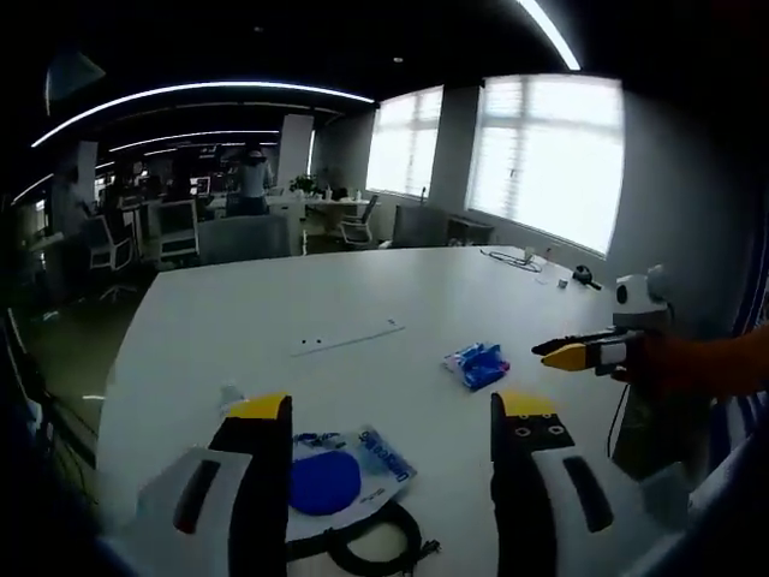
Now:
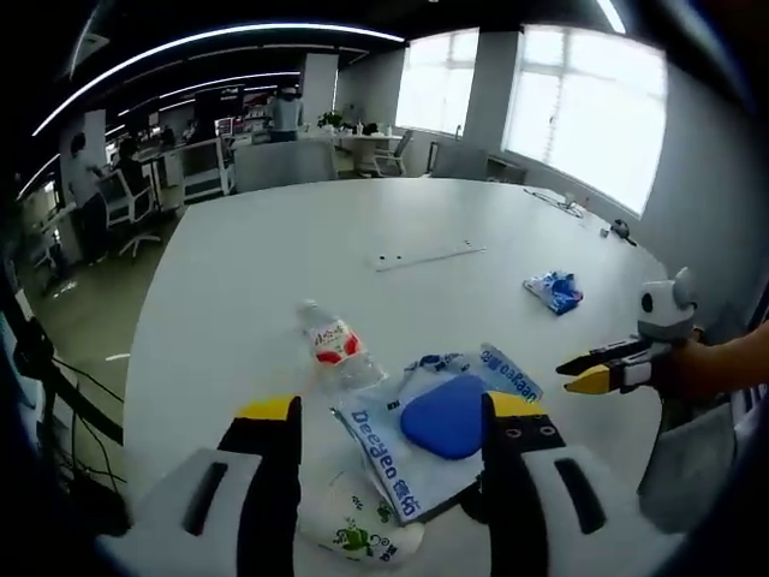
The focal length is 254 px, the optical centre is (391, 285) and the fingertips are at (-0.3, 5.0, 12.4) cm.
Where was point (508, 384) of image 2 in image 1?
[380, 462]
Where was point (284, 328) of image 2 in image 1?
[211, 403]
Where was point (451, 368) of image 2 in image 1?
[326, 444]
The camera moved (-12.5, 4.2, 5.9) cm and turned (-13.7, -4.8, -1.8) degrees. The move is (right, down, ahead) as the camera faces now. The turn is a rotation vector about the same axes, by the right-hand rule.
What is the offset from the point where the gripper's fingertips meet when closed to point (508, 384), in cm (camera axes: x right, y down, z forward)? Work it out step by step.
In image 1: (380, 462)
Lens distortion: too large to triangulate
Depth by eye ≈ 24.5 cm
Right of the camera ≈ 13.1 cm
Down from the camera ≈ 10.9 cm
Offset = (right, down, depth) − fingertips = (13.1, 10.9, 24.5) − (-0.3, 5.0, 12.4) = (13.4, 5.9, 12.1) cm
Is that point where the fingertips would close? no
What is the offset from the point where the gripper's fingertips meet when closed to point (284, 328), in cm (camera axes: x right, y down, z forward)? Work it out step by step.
In image 1: (211, 403)
Lens distortion: too large to triangulate
Depth by eye ≈ 31.9 cm
Right of the camera ≈ -14.5 cm
Down from the camera ≈ 5.8 cm
Offset = (right, down, depth) − fingertips = (-14.5, 5.8, 31.9) − (-0.3, 5.0, 12.4) = (-14.2, 0.8, 19.5) cm
Is that point where the fingertips would close? no
